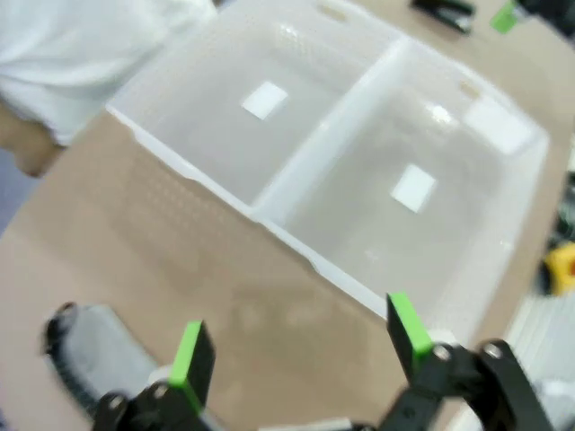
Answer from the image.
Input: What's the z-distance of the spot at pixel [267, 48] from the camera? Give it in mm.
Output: 408
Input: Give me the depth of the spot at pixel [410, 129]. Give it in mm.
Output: 374
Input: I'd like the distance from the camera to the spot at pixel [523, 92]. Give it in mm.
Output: 406
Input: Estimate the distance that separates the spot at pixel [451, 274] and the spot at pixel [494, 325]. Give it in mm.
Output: 86
